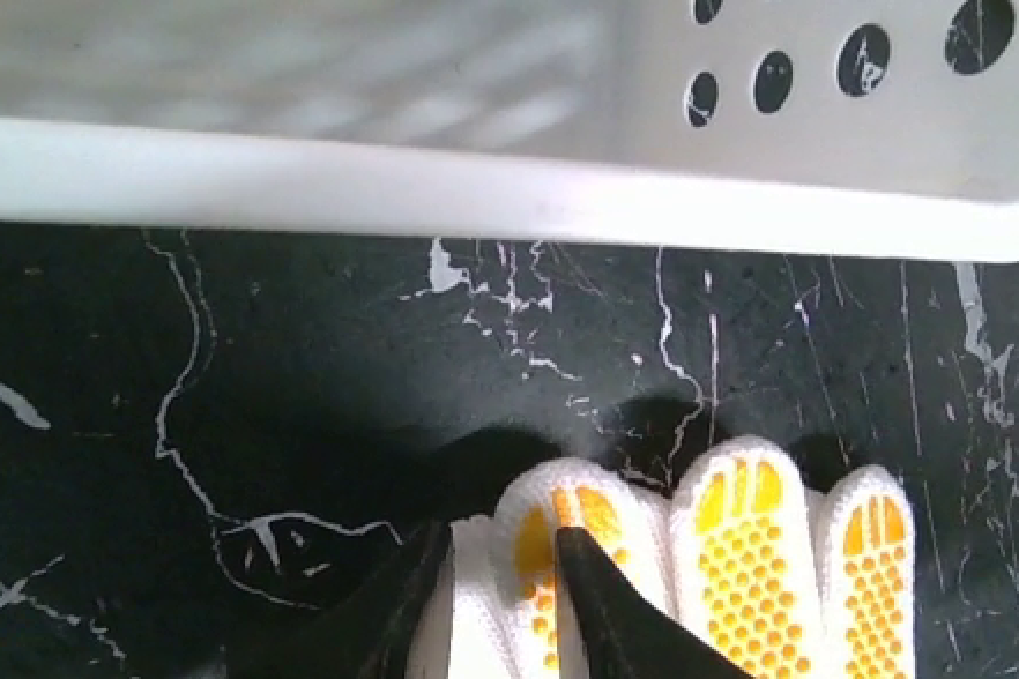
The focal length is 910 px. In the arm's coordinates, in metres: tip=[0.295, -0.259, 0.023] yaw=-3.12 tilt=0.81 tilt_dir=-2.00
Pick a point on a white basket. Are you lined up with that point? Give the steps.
White basket: pixel (209, 79)
Spot straight below the gripper: (502, 546)
Error right in the picture ≈ -0.041 m
Error up in the picture ≈ 0.071 m
Picture right, in the arm's axes = (cos(yaw), sin(yaw)) = (cos(-3.12), sin(-3.12)) = (-1.000, -0.022)
Picture up, in the arm's axes = (-sin(yaw), cos(yaw)) = (0.022, -1.000)
Move = error right × picture right + error up × picture up = -0.041 × (-1.000, -0.022) + 0.071 × (0.022, -1.000) = (0.043, -0.070) m
Target = tip + move = (0.295, -0.259) + (0.043, -0.070) = (0.338, -0.329) m
Distance to move = √(0.043² + (-0.070)²) = 0.082 m
Lined up (within 0.02 m)? 0.082 ≥ 0.02, so no
